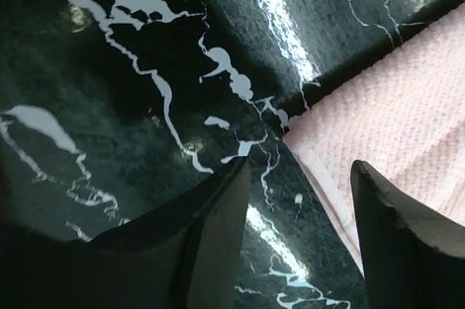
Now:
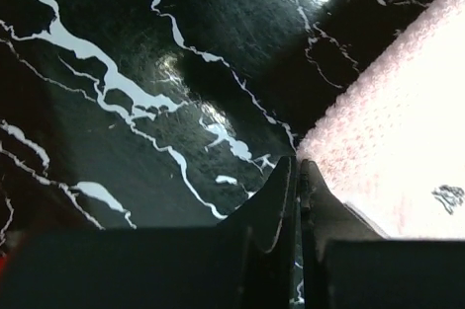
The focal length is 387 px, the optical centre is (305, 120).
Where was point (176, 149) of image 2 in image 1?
[162, 75]
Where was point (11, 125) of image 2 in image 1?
out of view
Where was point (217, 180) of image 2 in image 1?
[206, 121]
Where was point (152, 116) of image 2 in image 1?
[138, 25]
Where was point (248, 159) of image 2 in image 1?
[248, 99]
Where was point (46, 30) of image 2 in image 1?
out of view
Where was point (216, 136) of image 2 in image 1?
[215, 65]
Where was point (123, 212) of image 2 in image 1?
[75, 154]
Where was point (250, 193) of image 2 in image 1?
[242, 144]
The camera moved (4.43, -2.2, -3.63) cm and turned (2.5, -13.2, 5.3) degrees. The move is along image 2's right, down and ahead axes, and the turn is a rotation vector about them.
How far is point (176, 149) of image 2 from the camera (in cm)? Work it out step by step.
Same point in image 1: (162, 75)
Lens distortion: small
With the camera's turn undone = (162, 75) rotated by (-2.5, 13.2, -5.3) degrees = (255, 103)
Shift in x = 255 - 176 = 79 px
Pixels from centre = 255 - 305 = -50 px
Depth = (focal length × move right - pixels from centre × move ahead) / shift = (387 × 4.43 - (-50) × (-3.63)) / 79 = (1714.41 - 181.5) / 79 = 1532.91 / 79 = 19.4 cm
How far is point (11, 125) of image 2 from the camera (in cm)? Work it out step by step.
Same point in image 1: out of view, so can't triangulate
Estimated depth ≈ 17.3 cm
